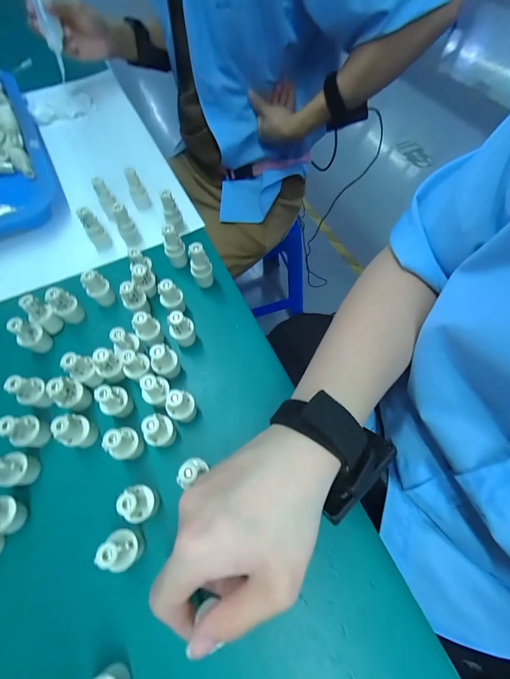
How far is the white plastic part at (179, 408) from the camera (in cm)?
25.8
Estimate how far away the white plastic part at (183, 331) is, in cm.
29.4
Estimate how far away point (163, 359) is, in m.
0.27
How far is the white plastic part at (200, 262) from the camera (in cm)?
32.3
